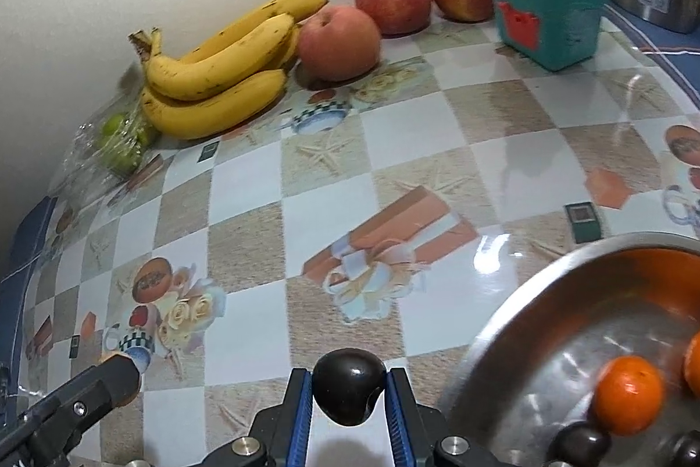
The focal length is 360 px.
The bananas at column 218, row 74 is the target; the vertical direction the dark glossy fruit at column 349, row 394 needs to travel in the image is up.
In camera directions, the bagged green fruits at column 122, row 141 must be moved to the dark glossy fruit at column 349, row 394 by 9.7 inches to the right, 7.7 inches down and 8.1 inches back.
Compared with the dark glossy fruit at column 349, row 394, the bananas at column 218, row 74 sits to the left in the photo.
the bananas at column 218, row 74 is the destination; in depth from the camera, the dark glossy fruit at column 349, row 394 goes farther
